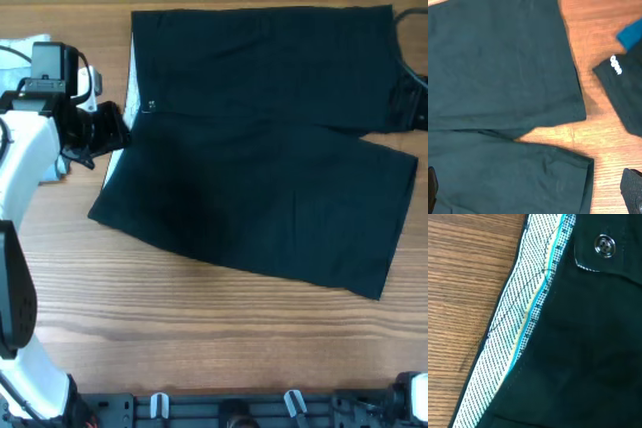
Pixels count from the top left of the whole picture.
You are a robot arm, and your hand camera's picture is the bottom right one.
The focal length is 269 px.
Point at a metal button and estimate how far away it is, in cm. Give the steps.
Pixel: (605, 245)
Edges: (604, 235), (604, 258)
Size in the image = 258 - 235 = 23 px
True size ≈ 1.5 cm
Distance = focal length * true size / size in the image = 269 * 1.5 / 23 = 17.5 cm
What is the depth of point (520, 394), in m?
0.170
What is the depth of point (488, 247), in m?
0.156
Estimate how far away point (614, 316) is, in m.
0.180
